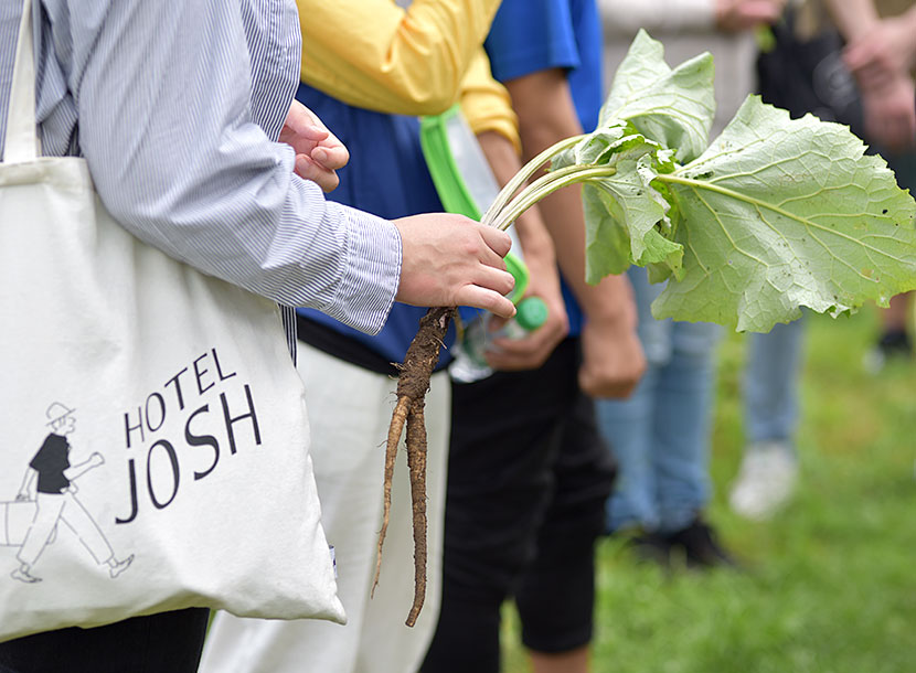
Is the plastic water bottle's width under 0.044 m? no
hey which is further back, the plastic water bottle or the shirt cuff plastic water bottle
Please tell me how long the shirt cuff is. Measure in m. 0.10
